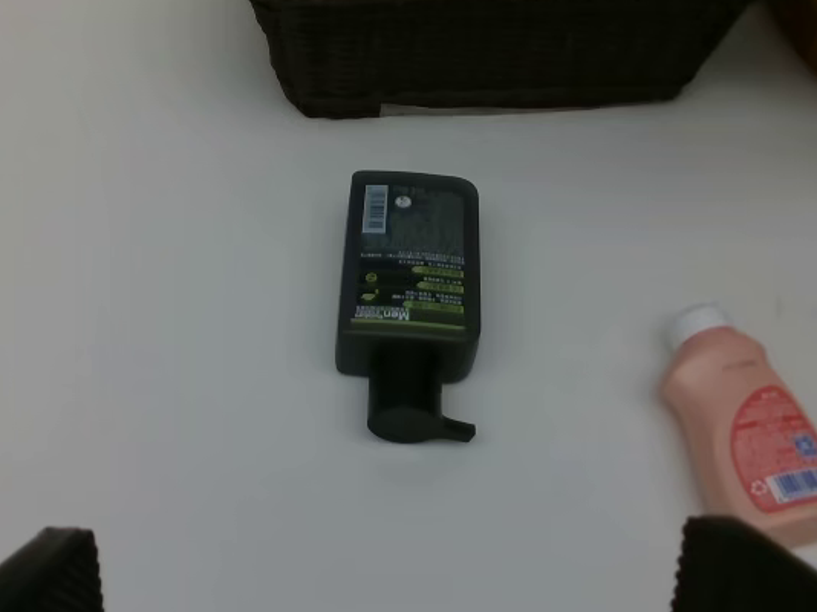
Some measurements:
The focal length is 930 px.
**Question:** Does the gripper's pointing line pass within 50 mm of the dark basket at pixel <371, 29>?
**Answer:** yes

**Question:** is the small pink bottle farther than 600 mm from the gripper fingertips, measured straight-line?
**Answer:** no

